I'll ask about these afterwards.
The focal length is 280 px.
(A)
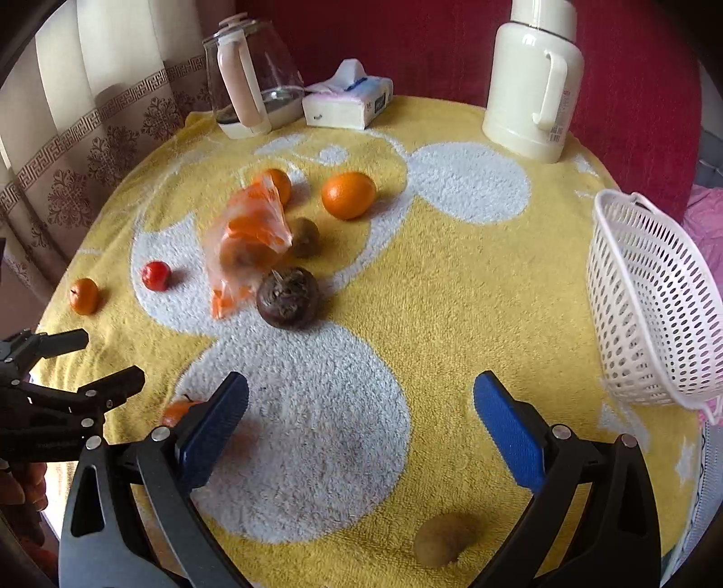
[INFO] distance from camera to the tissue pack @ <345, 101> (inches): 11
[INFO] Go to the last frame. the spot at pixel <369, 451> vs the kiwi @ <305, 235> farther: kiwi @ <305, 235>
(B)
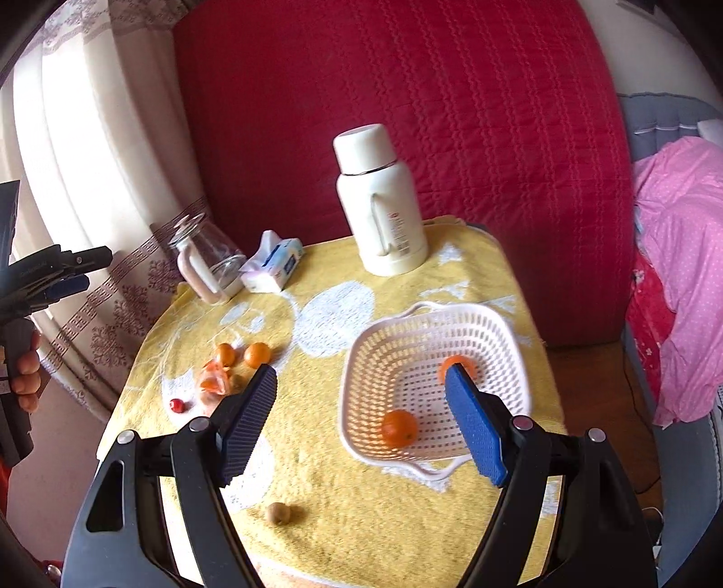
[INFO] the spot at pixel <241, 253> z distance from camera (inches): 24
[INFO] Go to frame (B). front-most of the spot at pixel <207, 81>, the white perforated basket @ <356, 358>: white perforated basket @ <356, 358>
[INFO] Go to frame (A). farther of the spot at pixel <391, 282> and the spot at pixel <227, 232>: spot at pixel <391, 282>
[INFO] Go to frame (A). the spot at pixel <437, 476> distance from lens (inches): 5
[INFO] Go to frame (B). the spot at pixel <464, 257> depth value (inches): 18
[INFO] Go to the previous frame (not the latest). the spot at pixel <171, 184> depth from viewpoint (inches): 11
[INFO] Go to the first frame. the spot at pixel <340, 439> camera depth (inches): 5
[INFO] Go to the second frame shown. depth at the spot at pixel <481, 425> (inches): 3
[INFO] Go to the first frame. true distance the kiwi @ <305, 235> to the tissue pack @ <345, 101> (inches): 9
